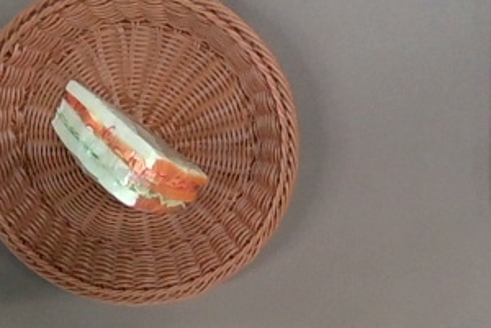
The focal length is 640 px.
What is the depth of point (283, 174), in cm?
55.9
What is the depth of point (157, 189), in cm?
49.6
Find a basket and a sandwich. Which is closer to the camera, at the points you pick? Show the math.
Basket: pixel (151, 45), depth ≈ 56.9 cm
Sandwich: pixel (130, 163), depth ≈ 48.9 cm
Comparison: 48.9 < 56.9
Closer: sandwich
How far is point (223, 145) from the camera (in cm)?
59.3
